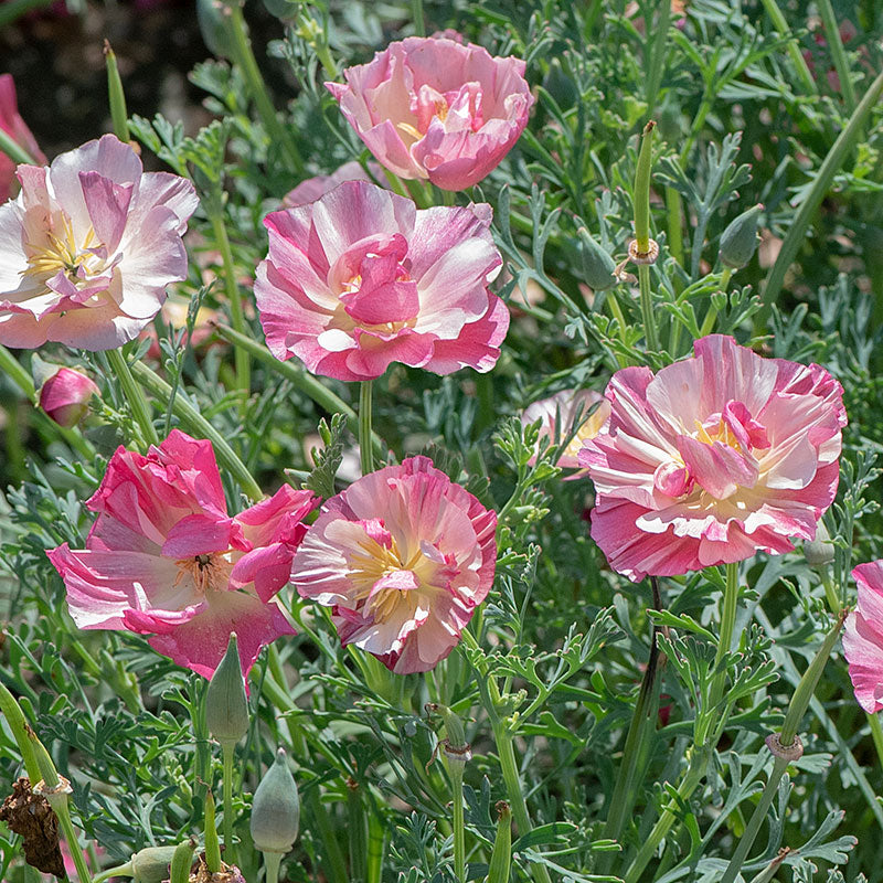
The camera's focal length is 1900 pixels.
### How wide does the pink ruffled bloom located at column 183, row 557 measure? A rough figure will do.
4cm

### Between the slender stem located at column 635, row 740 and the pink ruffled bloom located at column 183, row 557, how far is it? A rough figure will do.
11cm

